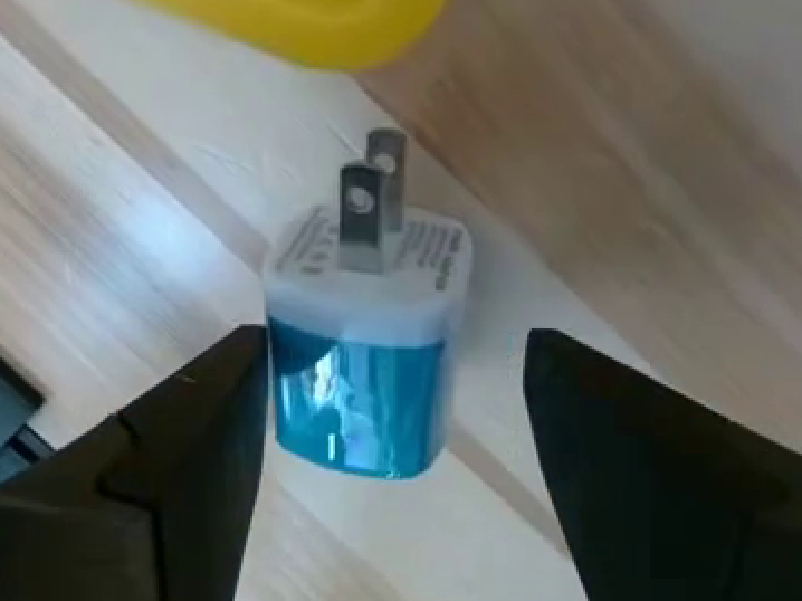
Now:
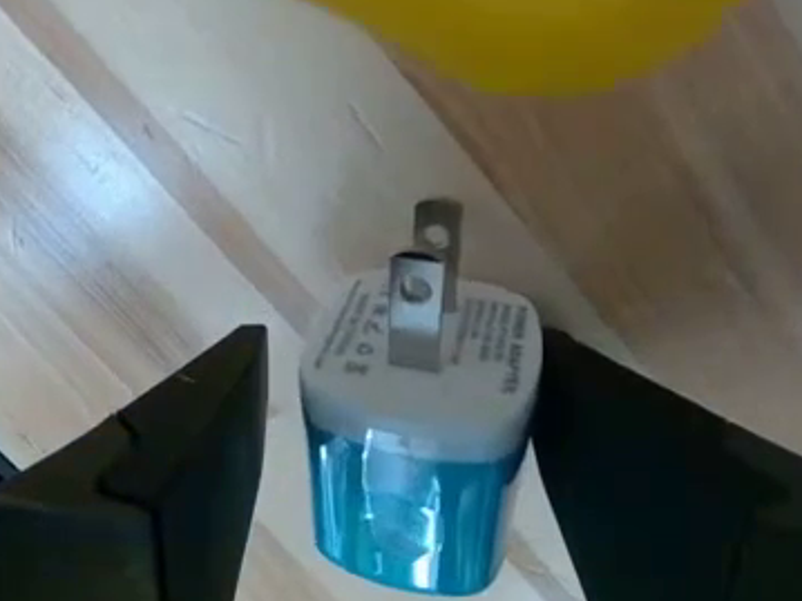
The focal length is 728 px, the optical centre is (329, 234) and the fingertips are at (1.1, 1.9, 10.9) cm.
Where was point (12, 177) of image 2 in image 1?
[66, 217]
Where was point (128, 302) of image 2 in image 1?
[176, 321]
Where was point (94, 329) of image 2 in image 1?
[151, 349]
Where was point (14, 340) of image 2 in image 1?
[81, 365]
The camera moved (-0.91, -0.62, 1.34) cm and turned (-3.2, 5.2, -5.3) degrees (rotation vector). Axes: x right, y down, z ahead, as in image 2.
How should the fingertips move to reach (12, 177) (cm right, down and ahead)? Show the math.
In image 1: (66, 217)
Lens distortion: small
Corrected for the turn = (66, 217) rotated by (3.2, -5.2, 5.3) degrees = (-8, 146)
Disparity in y = 146 − 177 = -31 px
Pixels from centre = 146 − 234 = -88 px
Depth = (focal length × move down − pixels from centre × move ahead) / disparity = (728 × (-0.62) − (-88) × 1.34) / (-31) = (-451.36 − (-117.92)) / (-31) = -333.44 / (-31) = 10.8 cm
Right of the camera = (x − centre x) × depth / focal length = (12 − 329) × 10.8 / 728 = -4.7 cm
Down from the camera = (y − centre y) × depth / focal length = (177 − 234) × 10.8 / 728 = -0.8 cm
From the fingertips = (right, down, depth) − fingertips = (-4.7, -0.8, 10.8) − (1.1, 1.9, 10.9) = (-5.8, -2.7, -0.1) cm
Between the fingers? no
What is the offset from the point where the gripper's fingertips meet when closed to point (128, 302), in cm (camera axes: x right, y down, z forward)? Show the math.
In image 1: (176, 321)
Lens distortion: small
Corrected for the turn = (176, 321) rotated by (3.2, -5.2, 5.3) degrees = (101, 264)
Disparity in y = 264 − 302 = -38 px
Pixels from centre = 264 − 234 = 30 px
Depth = (focal length × move down − pixels from centre × move ahead) / disparity = (728 × (-0.62) − 30 × 1.34) / (-38) = (-451.36 − 40.2) / (-38) = -491.56 / (-38) = 12.9 cm
Right of the camera = (x − centre x) × depth / focal length = (128 − 329) × 12.9 / 728 = -3.6 cm
Down from the camera = (y − centre y) × depth / focal length = (302 − 234) × 12.9 / 728 = 1.2 cm
From the fingertips = (right, down, depth) − fingertips = (-3.6, 1.2, 12.9) − (1.1, 1.9, 10.9) = (-4.7, -0.7, 2.0) cm
Between the fingers? no
